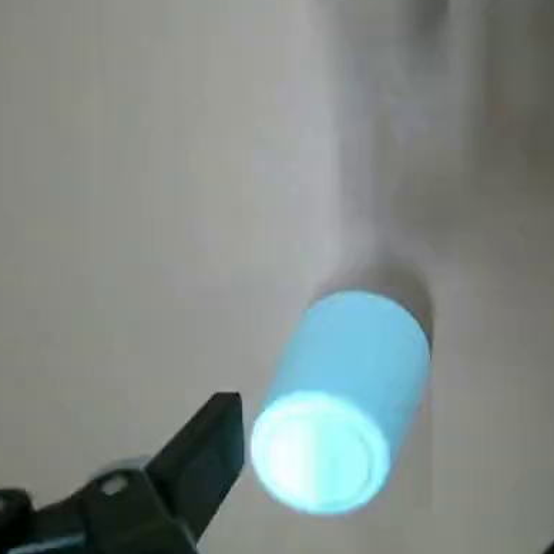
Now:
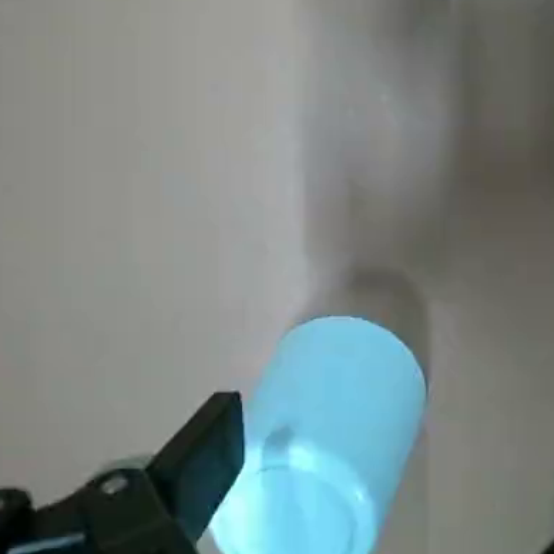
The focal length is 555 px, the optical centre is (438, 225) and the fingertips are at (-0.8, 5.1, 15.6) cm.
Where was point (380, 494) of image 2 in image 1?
[393, 436]
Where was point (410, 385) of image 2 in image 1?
[417, 350]
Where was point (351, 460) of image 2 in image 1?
[367, 410]
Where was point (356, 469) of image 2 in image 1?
[372, 417]
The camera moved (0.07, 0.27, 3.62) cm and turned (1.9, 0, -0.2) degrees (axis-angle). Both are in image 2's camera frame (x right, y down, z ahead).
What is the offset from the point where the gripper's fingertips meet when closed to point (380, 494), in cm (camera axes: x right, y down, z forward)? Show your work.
Same point in image 1: (393, 436)
Lens distortion: small
Corrected for the turn = (393, 436) rotated by (-1.9, 0, 0.2) degrees = (392, 457)
Shift in y = 457 - 494 = -37 px
Pixels from centre = 457 - 225 = 232 px
Depth = (focal length × move down - pixels from centre × move ahead) / shift = (555 × 0.27 - 232 × 3.62) / (-37) = (149.85 - 839.84) / (-37) = -689.99 / (-37) = 18.6 cm
Right of the camera = (x - centre x) × depth / focal length = (380 - 438) × 18.6 / 555 = -1.9 cm
Down from the camera = (y - centre y) × depth / focal length = (494 - 225) × 18.6 / 555 = 9.0 cm
From the fingertips = (right, down, depth) - fingertips = (-1.9, 9.0, 18.6) - (-0.8, 5.1, 15.6) = (-1.1, 3.9, 3.0) cm
Is that point where the fingertips would close? no
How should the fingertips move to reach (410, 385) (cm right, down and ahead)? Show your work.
Same point in image 1: (417, 350)
Lens distortion: small
Corrected for the turn = (417, 350) rotated by (-1.9, 0, 0.2) degrees = (416, 369)
Shift in y = 369 - 385 = -16 px
Pixels from centre = 369 - 225 = 144 px
Depth = (focal length × move down - pixels from centre × move ahead) / shift = (555 × 0.27 - 144 × 3.62) / (-16) = (149.85 - 521.28) / (-16) = -371.43 / (-16) = 23.2 cm
Right of the camera = (x - centre x) × depth / focal length = (410 - 438) × 23.2 / 555 = -1.2 cm
Down from the camera = (y - centre y) × depth / focal length = (385 - 225) × 23.2 / 555 = 6.7 cm
From the fingertips = (right, down, depth) - fingertips = (-1.2, 6.7, 23.2) - (-0.8, 5.1, 15.6) = (-0.4, 1.6, 7.6) cm
Is that point where the fingertips would close? no
